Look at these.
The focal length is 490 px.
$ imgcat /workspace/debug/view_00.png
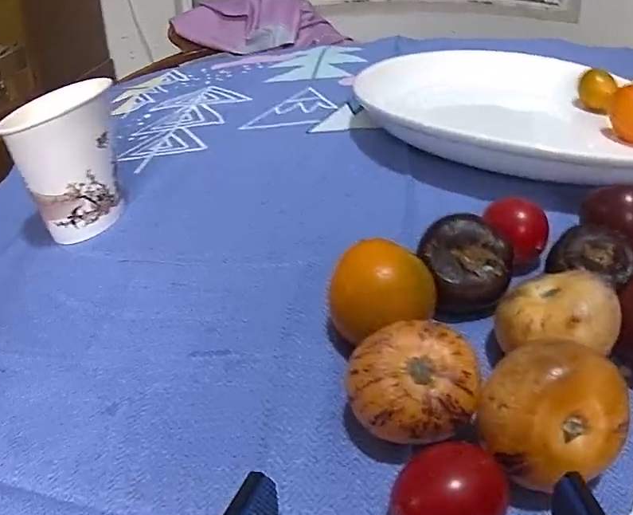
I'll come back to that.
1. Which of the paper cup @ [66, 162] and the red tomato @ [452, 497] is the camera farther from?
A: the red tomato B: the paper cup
B
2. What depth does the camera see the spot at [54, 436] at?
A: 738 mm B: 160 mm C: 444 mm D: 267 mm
B
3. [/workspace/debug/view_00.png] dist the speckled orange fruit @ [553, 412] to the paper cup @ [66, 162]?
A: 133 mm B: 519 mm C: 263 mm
C
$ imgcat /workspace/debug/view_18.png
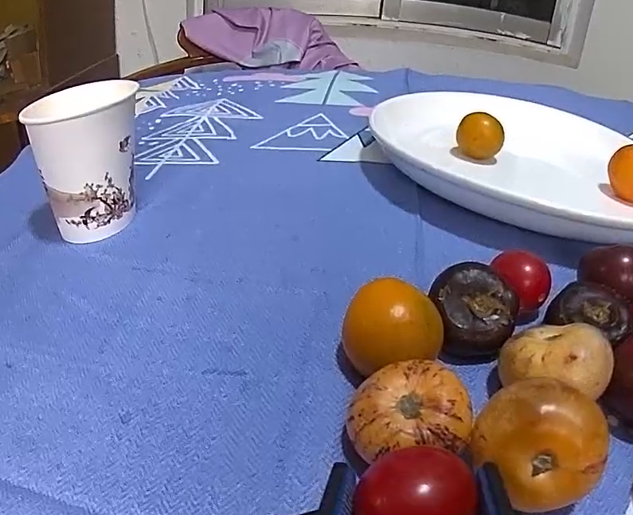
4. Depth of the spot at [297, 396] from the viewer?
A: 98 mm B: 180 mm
B
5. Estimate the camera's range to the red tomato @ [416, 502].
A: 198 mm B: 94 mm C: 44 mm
B
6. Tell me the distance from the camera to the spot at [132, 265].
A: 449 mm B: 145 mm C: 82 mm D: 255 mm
D
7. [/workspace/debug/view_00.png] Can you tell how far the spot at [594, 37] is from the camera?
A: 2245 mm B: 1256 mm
B
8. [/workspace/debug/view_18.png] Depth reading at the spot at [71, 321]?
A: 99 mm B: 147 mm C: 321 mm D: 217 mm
D
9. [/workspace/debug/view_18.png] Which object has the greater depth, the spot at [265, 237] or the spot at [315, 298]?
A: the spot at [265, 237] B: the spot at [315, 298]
A
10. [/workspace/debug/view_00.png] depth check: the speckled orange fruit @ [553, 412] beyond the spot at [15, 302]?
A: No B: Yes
A
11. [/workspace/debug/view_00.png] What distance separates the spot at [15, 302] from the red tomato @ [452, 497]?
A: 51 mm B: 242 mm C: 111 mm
B
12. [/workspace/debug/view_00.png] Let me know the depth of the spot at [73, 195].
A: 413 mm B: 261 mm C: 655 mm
B
